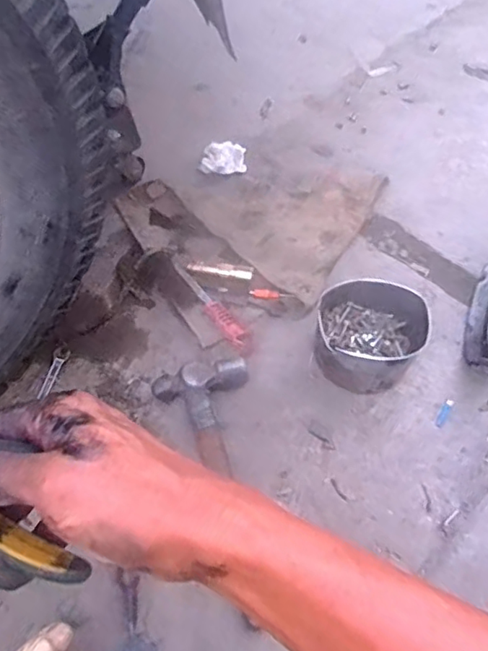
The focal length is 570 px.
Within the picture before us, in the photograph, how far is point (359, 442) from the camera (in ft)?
2.378

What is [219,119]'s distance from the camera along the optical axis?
3.493ft

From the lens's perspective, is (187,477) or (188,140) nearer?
(187,477)

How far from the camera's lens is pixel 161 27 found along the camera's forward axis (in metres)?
1.178

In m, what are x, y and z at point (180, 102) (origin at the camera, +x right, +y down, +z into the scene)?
(-0.125, -0.434, 1.083)

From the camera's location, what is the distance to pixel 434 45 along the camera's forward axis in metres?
1.222

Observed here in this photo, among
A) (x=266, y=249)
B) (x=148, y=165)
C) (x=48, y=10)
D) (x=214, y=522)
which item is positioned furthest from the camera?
(x=148, y=165)

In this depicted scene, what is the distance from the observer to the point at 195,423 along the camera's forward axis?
705 mm

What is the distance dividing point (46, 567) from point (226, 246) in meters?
0.658

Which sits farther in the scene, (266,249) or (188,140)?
(188,140)

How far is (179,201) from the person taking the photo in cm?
93.8

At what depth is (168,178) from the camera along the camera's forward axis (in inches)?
38.13

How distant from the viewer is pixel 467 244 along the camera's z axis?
93.3 cm

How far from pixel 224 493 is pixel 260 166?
855 millimetres

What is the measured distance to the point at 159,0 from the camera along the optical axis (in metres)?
1.174

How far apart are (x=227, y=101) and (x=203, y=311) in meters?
0.497

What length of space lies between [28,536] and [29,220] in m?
0.269

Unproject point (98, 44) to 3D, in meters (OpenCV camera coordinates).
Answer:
(-0.231, -0.445, 0.869)

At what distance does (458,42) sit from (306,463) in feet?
3.310

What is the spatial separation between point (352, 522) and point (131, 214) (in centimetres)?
57.1

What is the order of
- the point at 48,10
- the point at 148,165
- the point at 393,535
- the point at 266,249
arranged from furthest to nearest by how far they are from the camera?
the point at 148,165 → the point at 266,249 → the point at 393,535 → the point at 48,10

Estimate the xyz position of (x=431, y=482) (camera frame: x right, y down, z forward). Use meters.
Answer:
(0.225, 0.188, 0.707)
